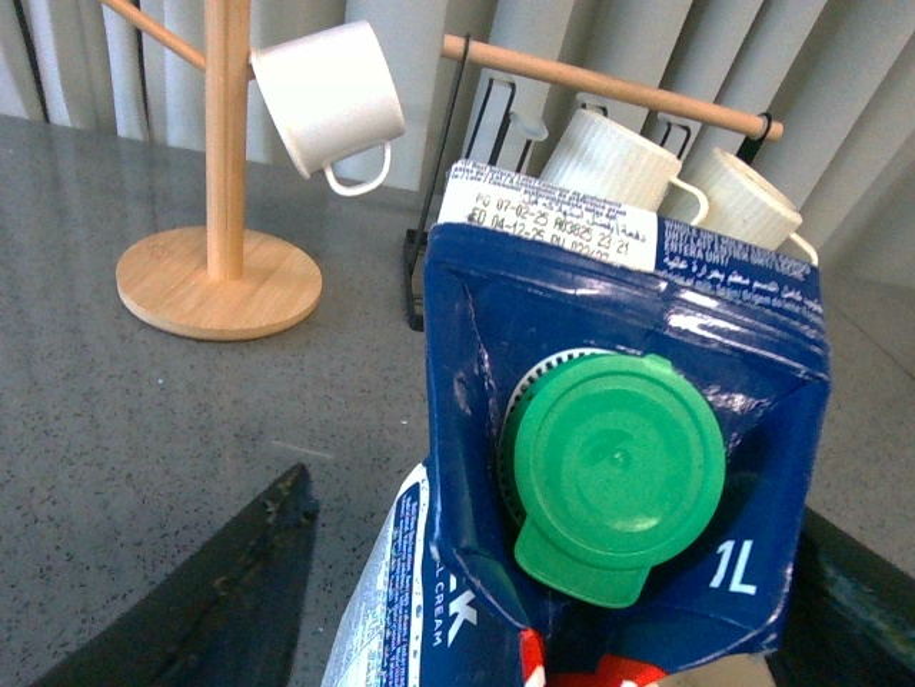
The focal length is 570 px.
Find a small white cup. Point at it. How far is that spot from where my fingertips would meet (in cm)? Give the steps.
Where the fingertips would meet: at (507, 472), depth ~ 10.2 cm
Small white cup: at (328, 98), depth ~ 30.6 cm
Forward = object depth - fingertip depth = 30.6 - 10.2 = 20.4 cm
Right of the fingertips ~ -7.9 cm
Down from the fingertips ~ -15.8 cm
Distance = sqrt(forward**2 + right**2 + down**2) = sqrt(20.4**2 + (-7.9)**2 + (-15.8)**2) = 27.0 cm
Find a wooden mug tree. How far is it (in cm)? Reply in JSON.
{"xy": [213, 216], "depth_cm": 35.3}
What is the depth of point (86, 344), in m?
0.32
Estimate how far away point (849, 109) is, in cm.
58.3
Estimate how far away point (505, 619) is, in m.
0.07
